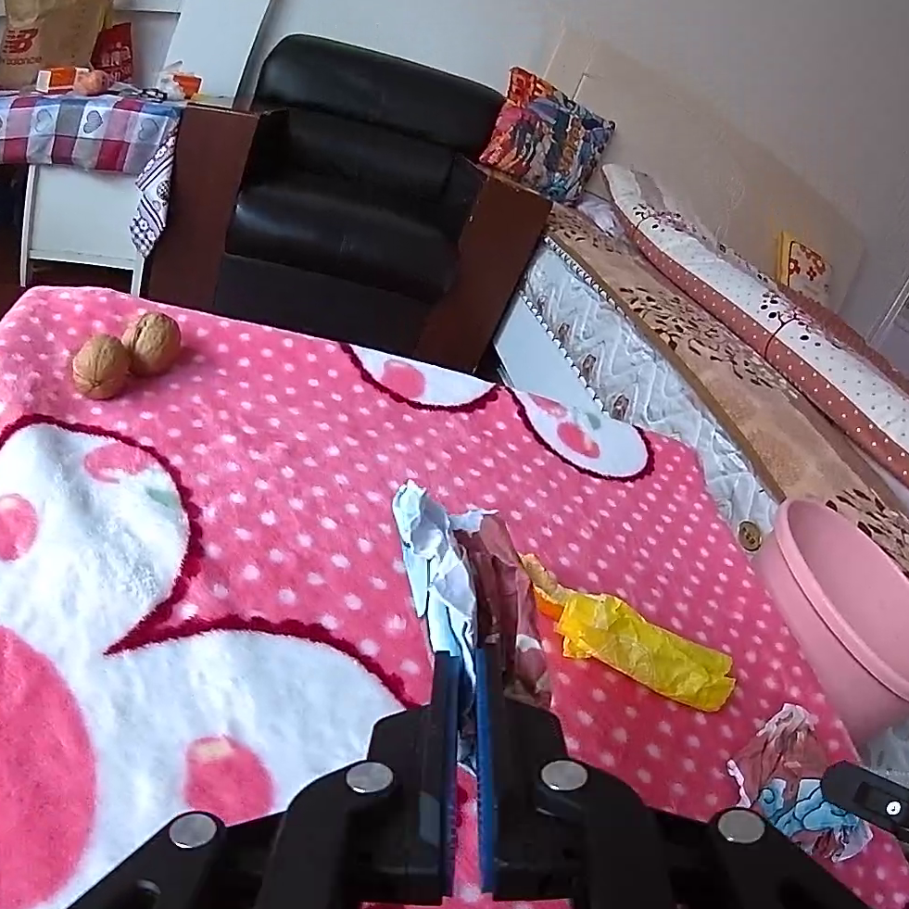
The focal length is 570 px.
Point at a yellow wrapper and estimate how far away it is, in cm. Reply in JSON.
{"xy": [599, 624], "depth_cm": 23.8}
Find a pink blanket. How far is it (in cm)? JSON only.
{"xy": [99, 620], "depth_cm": 17.3}
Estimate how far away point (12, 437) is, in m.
0.200
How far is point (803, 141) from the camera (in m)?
1.670
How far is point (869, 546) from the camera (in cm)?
45.9
